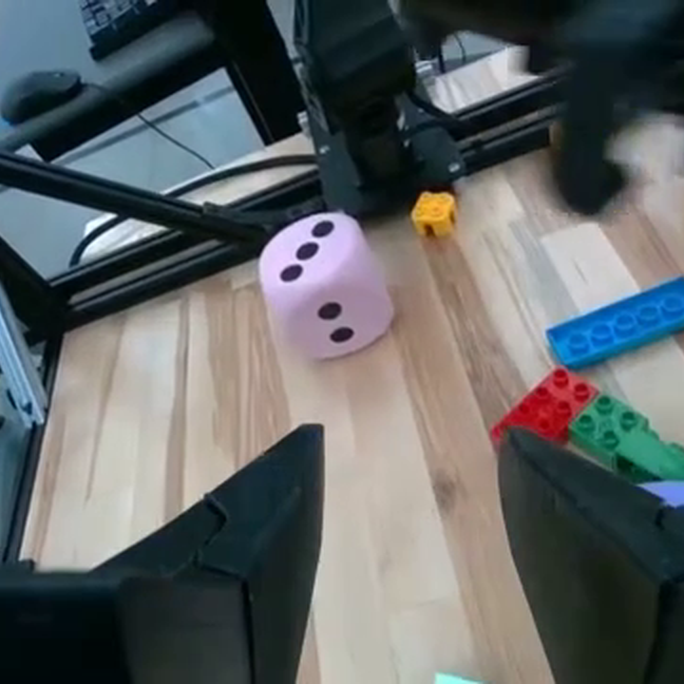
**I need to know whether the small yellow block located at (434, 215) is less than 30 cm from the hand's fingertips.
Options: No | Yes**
No

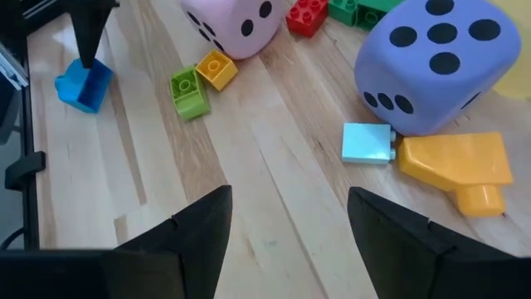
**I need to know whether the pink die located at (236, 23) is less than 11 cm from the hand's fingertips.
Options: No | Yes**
No

